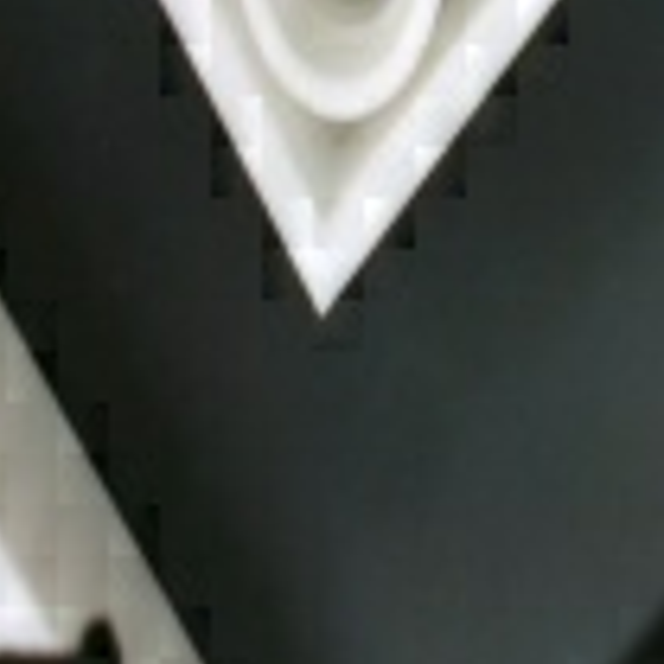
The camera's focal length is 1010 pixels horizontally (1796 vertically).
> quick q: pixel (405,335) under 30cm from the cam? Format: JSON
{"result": true}
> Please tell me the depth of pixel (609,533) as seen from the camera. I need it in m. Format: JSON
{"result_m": 0.201}
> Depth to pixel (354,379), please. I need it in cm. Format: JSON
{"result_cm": 19.9}
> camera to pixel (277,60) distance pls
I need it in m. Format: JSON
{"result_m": 0.157}
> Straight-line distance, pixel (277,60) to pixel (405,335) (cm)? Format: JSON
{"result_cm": 5.2}
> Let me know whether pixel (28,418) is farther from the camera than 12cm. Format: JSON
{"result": true}
